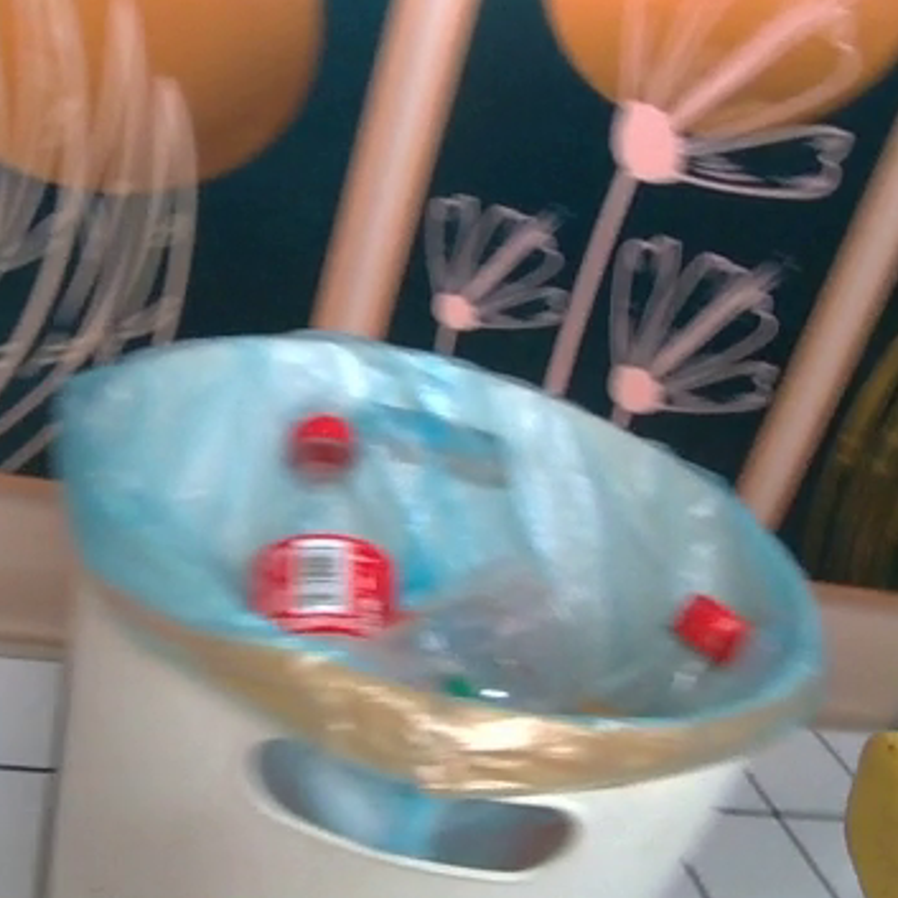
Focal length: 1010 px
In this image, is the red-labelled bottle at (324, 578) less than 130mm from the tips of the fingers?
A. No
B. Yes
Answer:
A. No
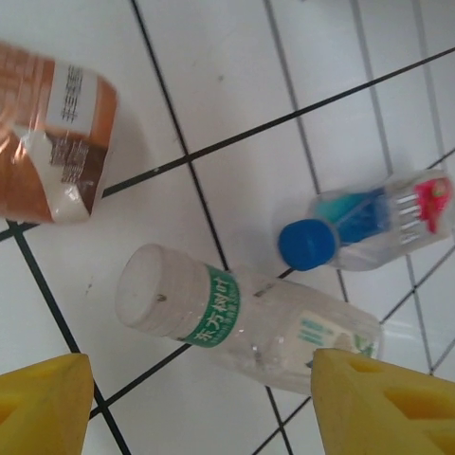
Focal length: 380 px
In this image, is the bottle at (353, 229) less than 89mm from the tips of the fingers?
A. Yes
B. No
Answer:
B. No
